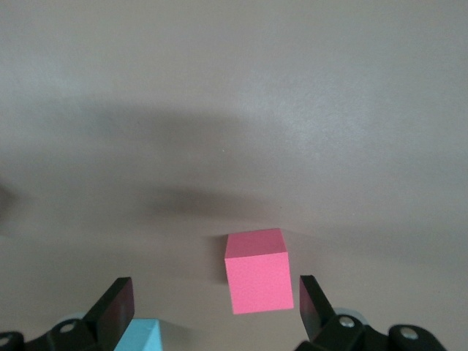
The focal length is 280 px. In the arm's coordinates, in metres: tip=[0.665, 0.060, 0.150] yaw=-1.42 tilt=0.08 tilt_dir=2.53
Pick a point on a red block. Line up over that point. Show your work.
Red block: pixel (257, 272)
Where the gripper would land: (232, 206)
Gap right in the image: about 0.026 m
Gap up in the image: about -0.044 m
Image right, in the arm's axes = (cos(yaw), sin(yaw)) = (cos(-1.42), sin(-1.42)) = (0.150, -0.989)
Image up, in the arm's axes = (-sin(yaw), cos(yaw)) = (0.989, 0.150)
Move = gap right * image right + gap up * image up = 0.026 * (0.150, -0.989) + (-0.044) * (0.989, 0.150) = (-0.040, -0.032) m
Goal = tip + move = (0.665, 0.060) + (-0.040, -0.032) = (0.625, 0.028) m
Distance to move = sqrt((-0.040)^2 + (-0.032)^2) = 0.051 m
Lined up to begin with (within 0.02 m)? 0.051 >= 0.02, so no
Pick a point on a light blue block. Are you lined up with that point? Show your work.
Light blue block: pixel (139, 336)
Where the gripper would land: (232, 206)
Gap right in the image: about -0.107 m
Gap up in the image: about -0.147 m
Image right, in the arm's axes = (cos(yaw), sin(yaw)) = (cos(-1.42), sin(-1.42)) = (0.150, -0.989)
Image up, in the arm's axes = (-sin(yaw), cos(yaw)) = (0.989, 0.150)
Move = gap right * image right + gap up * image up = -0.107 * (0.150, -0.989) + (-0.147) * (0.989, 0.150) = (-0.161, 0.084) m
Goal = tip + move = (0.665, 0.060) + (-0.161, 0.084) = (0.504, 0.144) m
Distance to move = sqrt((-0.161)^2 + 0.084^2) = 0.182 m
Lined up (within 0.02 m)? 0.182 >= 0.02, so no
